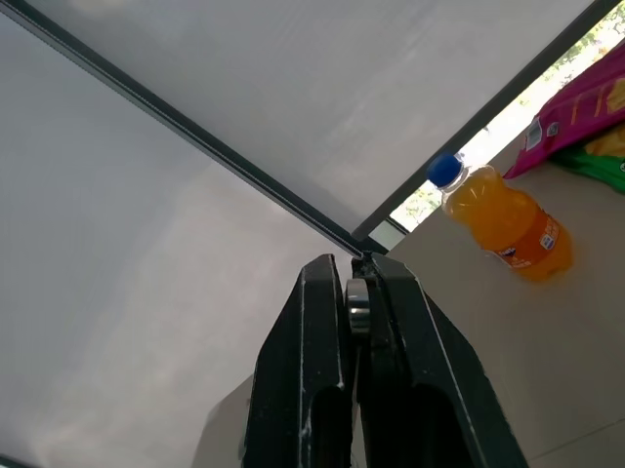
Q: What's the orange bottle's width? Report lengths in millimetres. Return JSON.
A: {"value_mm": 59}
Q: The orange bottle length? Report lengths in millimetres. Return JSON.
A: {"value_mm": 157}
